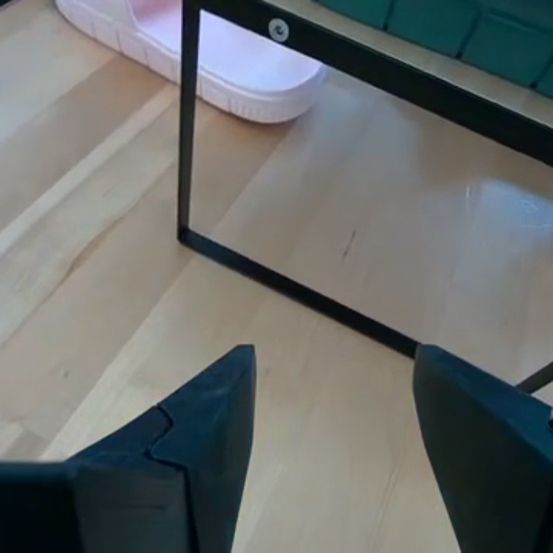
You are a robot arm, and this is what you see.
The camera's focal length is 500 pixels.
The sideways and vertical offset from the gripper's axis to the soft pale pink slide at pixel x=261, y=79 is 2 cm left and 7 cm up.
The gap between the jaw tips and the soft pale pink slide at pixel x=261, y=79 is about 28 cm.
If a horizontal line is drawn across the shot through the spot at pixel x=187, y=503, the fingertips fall above it.
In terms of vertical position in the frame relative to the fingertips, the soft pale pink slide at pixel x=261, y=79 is further up.
